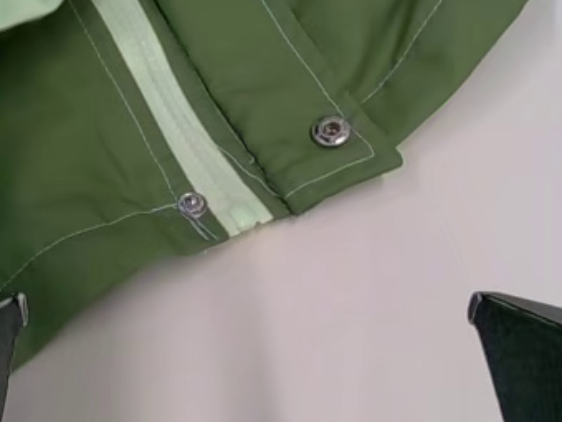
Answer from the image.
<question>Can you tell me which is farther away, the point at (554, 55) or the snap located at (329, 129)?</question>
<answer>The point at (554, 55)</answer>
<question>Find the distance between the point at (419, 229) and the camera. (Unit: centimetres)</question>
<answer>21.8 centimetres</answer>
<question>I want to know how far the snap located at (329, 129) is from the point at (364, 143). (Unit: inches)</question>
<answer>0.5 inches</answer>
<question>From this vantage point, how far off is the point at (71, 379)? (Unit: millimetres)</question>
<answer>188 millimetres</answer>
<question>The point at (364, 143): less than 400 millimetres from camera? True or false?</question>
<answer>True</answer>
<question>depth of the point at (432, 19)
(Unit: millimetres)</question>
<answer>239 millimetres</answer>
